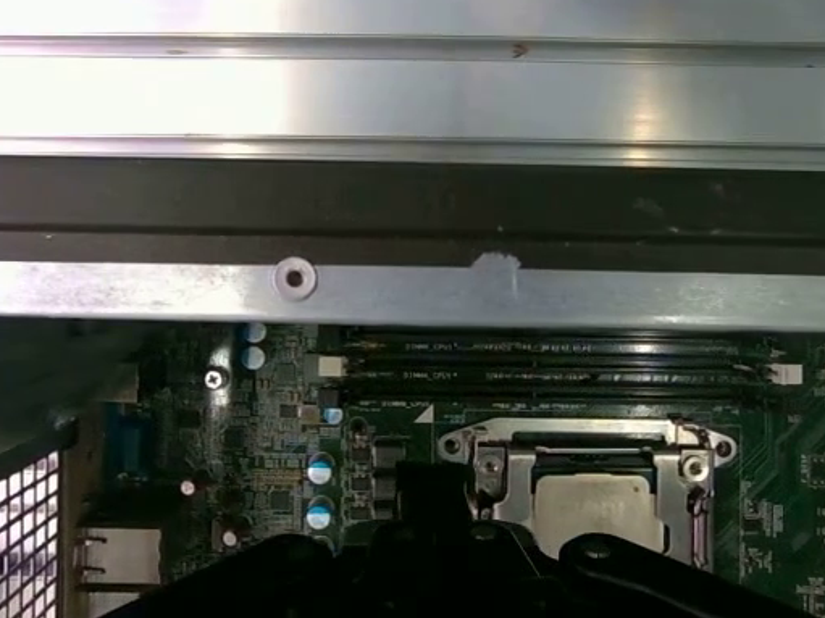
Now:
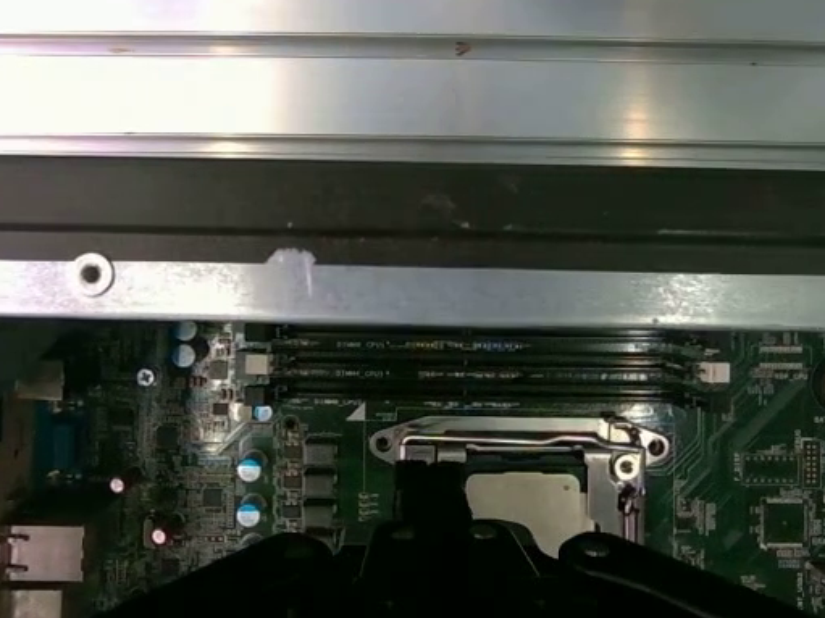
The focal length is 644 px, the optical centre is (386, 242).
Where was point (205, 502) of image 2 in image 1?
[273, 505]
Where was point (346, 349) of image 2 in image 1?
[414, 351]
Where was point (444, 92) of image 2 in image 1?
[503, 94]
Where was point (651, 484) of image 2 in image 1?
[719, 486]
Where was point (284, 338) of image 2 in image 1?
[354, 339]
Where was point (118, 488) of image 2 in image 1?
[189, 490]
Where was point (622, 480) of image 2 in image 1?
[691, 481]
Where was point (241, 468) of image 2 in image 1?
[311, 470]
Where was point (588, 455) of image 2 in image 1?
[657, 457]
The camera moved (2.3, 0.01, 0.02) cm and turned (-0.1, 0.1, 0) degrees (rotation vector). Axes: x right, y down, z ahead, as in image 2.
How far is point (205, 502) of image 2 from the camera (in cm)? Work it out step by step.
Match in image 1: (273, 505)
Lens distortion: small
Corrected for the turn = (273, 505) rotated by (0.1, -0.1, 0) degrees = (272, 504)
Shift in x = 272 − 205 = 67 px
Pixels from centre = 272 − 386 = -114 px
Depth = (focal length × move right − pixels from centre × move ahead) / shift = (644 × 2.3 − (-114) × 0.02) / 67 = (1481.2 − (-2.28)) / 67 = 1483.48 / 67 = 22.1 cm
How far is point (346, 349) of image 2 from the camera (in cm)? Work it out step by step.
Match in image 1: (414, 351)
Lens distortion: small
Corrected for the turn = (414, 351) rotated by (0.1, -0.1, 0) degrees = (413, 350)
Shift in x = 413 − 346 = 67 px
Pixels from centre = 413 − 386 = 27 px
Depth = (focal length × move right − pixels from centre × move ahead) / shift = (644 × 2.3 − 27 × 0.02) / 67 = (1481.2 − 0.54) / 67 = 1480.66 / 67 = 22.1 cm
